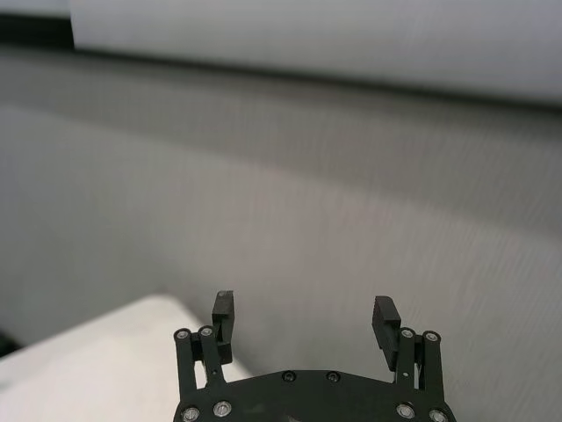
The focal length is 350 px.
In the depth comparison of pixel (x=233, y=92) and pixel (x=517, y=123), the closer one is pixel (x=517, y=123).
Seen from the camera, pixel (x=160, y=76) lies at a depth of 57.0 centimeters.
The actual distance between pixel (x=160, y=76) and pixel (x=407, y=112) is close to 40.6 centimeters.
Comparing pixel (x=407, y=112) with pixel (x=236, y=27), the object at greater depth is pixel (x=236, y=27).
